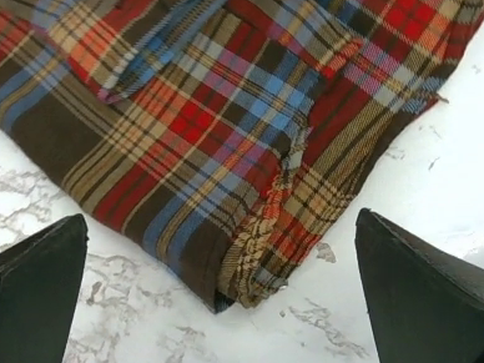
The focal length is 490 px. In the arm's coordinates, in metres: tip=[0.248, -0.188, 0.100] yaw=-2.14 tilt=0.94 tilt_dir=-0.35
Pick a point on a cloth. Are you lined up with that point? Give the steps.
Cloth: pixel (211, 89)
Spot straight below the gripper: (263, 213)
Error right in the image ≈ -0.028 m
Error up in the image ≈ 0.057 m
Image right, in the arm's axes = (cos(yaw), sin(yaw)) = (cos(-2.14), sin(-2.14)) = (-0.539, -0.842)
Image up, in the arm's axes = (-sin(yaw), cos(yaw)) = (0.842, -0.539)
Move = error right × image right + error up × image up = -0.028 × (-0.539, -0.842) + 0.057 × (0.842, -0.539) = (0.063, -0.007) m
Goal = tip + move = (0.248, -0.188) + (0.063, -0.007) = (0.311, -0.195) m
Distance to move = √(0.063² + (-0.007)²) = 0.063 m
Lined up (within 0.02 m)? 0.063 ≥ 0.02, so no
